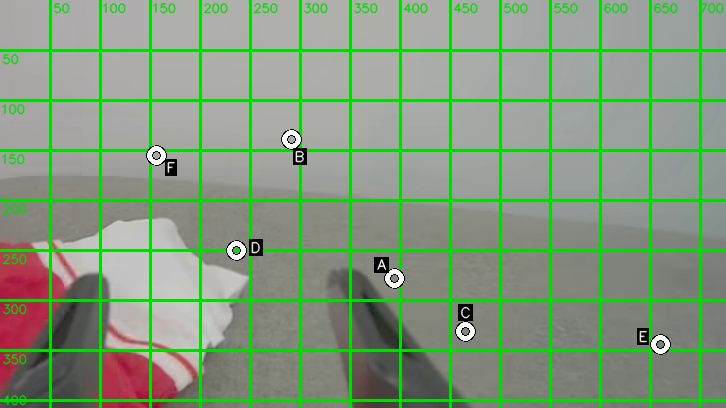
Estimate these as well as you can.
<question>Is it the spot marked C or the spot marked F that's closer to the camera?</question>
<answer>The spot marked C.</answer>
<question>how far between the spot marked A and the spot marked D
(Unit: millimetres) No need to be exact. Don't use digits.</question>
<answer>One hundred seven millimetres.</answer>
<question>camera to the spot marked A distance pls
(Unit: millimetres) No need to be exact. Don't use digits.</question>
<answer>Three hundred seventy-seven millimetres.</answer>
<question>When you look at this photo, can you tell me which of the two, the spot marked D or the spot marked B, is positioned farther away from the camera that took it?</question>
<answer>The spot marked B.</answer>
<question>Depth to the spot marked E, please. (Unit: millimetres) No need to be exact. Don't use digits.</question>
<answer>Three hundred sixty millimetres.</answer>
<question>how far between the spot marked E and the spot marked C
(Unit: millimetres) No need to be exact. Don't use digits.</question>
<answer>One hundred ten millimetres.</answer>
